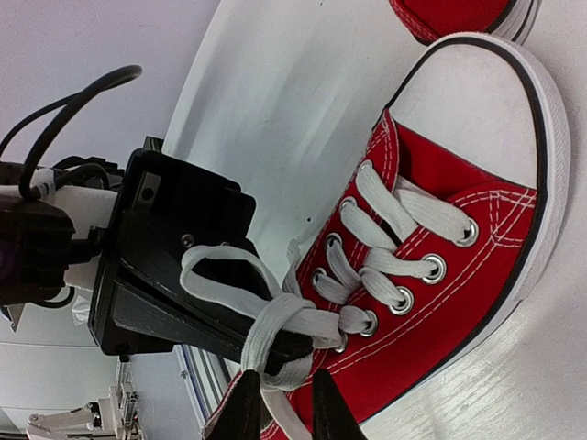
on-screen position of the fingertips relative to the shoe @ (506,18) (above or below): below
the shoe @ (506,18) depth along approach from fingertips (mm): 55
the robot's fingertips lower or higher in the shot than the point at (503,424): higher
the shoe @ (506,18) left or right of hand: right
